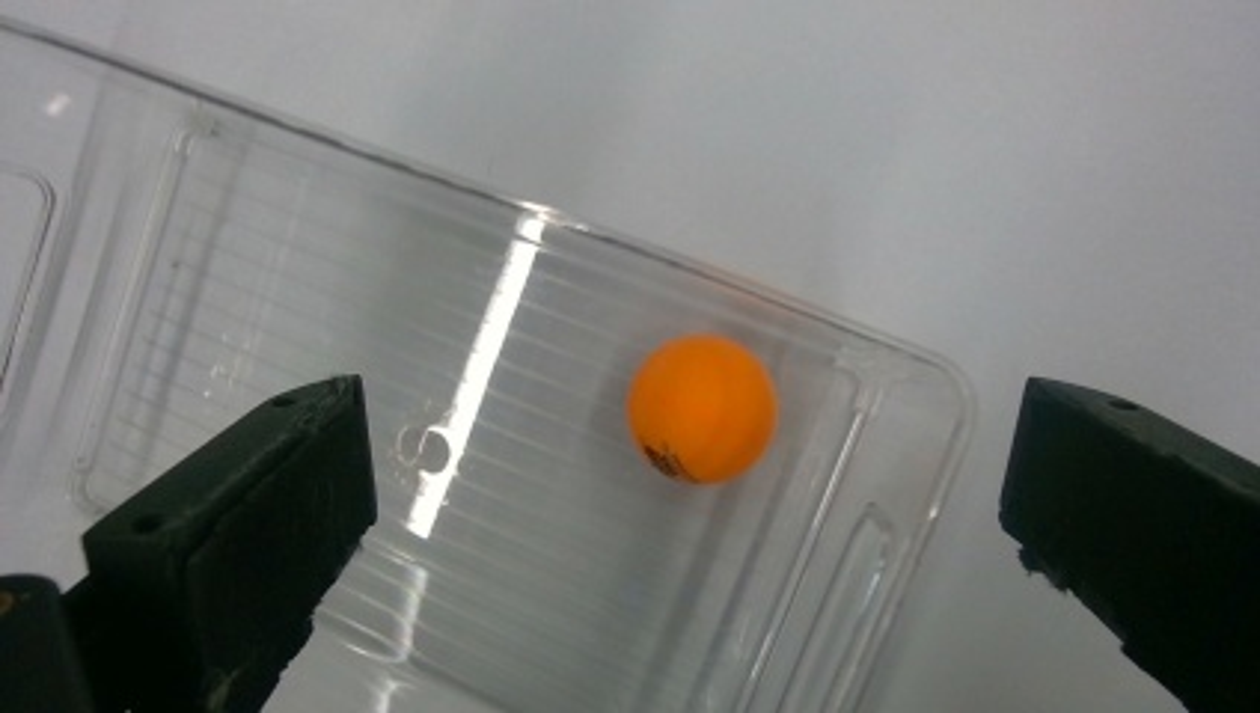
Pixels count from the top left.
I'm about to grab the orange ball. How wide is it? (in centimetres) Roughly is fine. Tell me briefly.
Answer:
Roughly 4 cm.
